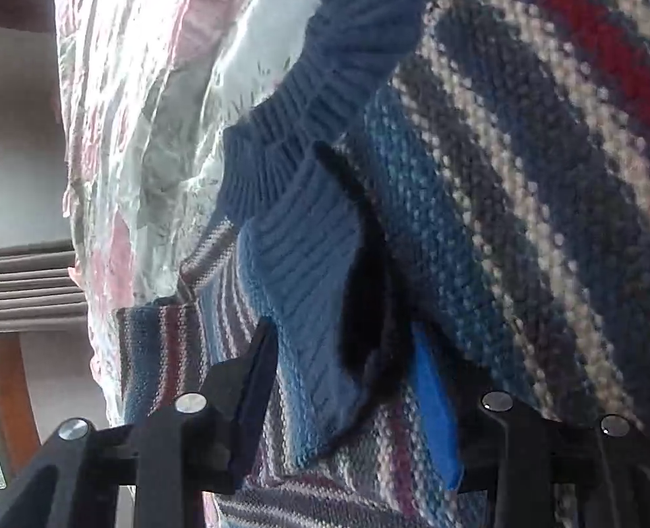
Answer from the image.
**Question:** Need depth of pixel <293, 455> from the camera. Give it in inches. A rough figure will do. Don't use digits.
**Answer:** Seven inches

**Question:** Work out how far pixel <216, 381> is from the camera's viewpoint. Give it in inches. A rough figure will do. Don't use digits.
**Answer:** Four inches

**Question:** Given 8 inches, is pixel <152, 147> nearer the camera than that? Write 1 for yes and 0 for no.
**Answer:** 0

